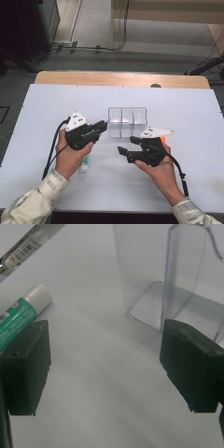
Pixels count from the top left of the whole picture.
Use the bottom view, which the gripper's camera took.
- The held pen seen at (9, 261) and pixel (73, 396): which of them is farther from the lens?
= pixel (73, 396)
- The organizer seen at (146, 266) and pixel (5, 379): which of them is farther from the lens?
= organizer seen at (146, 266)
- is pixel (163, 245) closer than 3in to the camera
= no
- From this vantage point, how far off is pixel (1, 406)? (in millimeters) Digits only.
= 53
